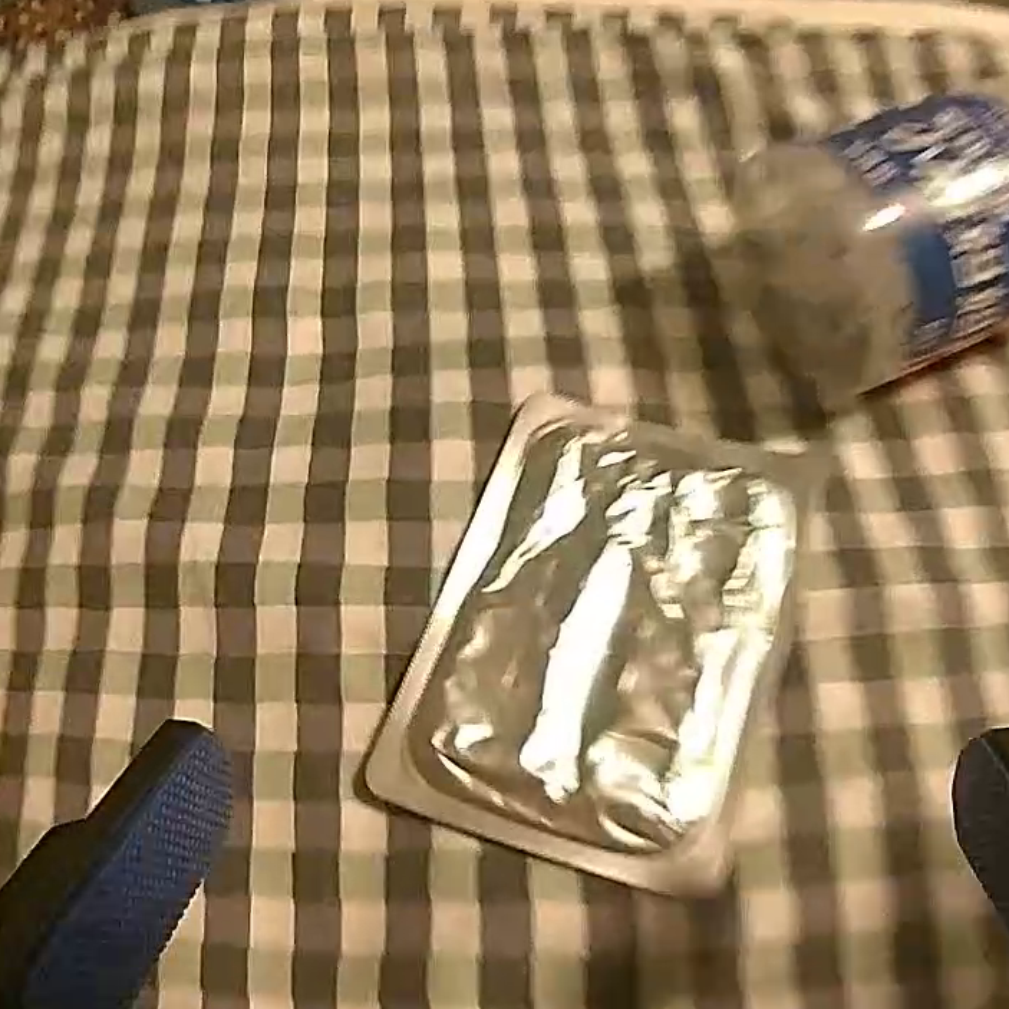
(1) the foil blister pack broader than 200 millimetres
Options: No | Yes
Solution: No
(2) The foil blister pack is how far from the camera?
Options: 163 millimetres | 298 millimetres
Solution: 163 millimetres
